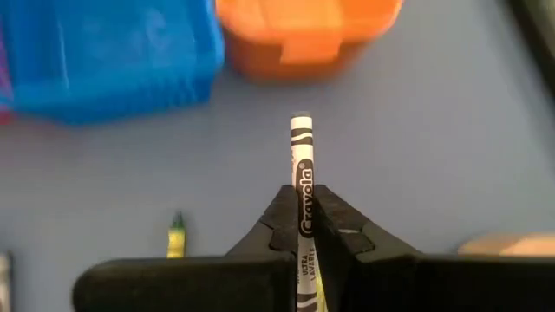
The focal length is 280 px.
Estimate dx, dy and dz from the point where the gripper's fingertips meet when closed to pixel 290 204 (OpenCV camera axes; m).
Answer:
(-0.006, -0.004, -0.022)

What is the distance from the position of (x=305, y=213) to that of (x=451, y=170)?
0.15 metres

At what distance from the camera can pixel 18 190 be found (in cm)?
16.0

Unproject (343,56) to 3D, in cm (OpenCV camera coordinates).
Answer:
(4.0, -6.0, 17.0)

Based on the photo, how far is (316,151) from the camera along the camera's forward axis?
0.618 feet

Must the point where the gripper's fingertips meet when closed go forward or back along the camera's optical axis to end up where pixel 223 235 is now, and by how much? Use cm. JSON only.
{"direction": "forward", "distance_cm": 5.7}

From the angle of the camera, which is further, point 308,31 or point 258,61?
point 258,61

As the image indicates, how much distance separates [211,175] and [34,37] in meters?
0.13

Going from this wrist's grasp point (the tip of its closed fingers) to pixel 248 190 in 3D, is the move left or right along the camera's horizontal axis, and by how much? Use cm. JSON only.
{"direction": "left", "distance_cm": 2.8}

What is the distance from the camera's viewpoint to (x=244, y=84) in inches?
7.75

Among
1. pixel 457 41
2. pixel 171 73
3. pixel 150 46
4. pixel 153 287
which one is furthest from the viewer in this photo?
pixel 457 41

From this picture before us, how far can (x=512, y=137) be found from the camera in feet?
0.69

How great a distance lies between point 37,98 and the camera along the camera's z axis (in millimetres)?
122

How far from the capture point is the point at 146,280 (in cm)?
3.5

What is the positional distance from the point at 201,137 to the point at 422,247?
157mm

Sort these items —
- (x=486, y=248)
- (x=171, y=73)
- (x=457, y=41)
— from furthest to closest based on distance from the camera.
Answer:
(x=457, y=41)
(x=486, y=248)
(x=171, y=73)

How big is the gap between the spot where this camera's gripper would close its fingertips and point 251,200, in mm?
70

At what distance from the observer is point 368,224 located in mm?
72

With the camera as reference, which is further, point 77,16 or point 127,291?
point 77,16

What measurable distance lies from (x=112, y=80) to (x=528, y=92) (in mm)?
293

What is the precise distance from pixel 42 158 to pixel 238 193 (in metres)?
0.12

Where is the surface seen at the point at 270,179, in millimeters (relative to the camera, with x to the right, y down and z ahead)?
(-5, 15, 179)

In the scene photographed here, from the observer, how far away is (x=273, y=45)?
14.8 cm

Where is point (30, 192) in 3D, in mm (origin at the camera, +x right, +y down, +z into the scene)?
(-142, 21, 161)

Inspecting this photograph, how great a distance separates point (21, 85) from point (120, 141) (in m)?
0.05

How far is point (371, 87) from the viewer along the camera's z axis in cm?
20.8

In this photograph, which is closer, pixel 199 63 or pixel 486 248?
pixel 199 63
